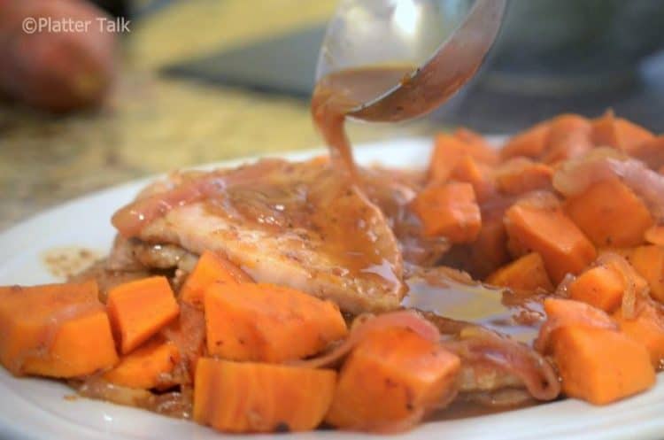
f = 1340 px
<question>I want to know how far the cooked meat at (278, 228) is from the camera. A rough figure will do.</question>
<answer>0.45 meters</answer>
<question>Estimate the distance from the camera to the cubed sweet potato at (269, 322). A rough figure will do.</question>
<answer>0.40 meters</answer>
<question>So how long's the cubed sweet potato at (269, 322)? A rough figure will do.</question>
<answer>0.04 meters</answer>
<question>Can you estimate how wide the cubed sweet potato at (269, 322) actually is? A rough figure will do.</question>
<answer>0.02 meters</answer>
<question>Estimate how far from the lens the caramelized onion slice at (373, 326) is. A rough figure will do.</question>
<answer>0.40 meters</answer>
<question>Estimate the real-world distance between the cooked meat at (278, 228) and the caramelized onion slice at (373, 326). A rough figure will do.</question>
<answer>0.07 meters</answer>
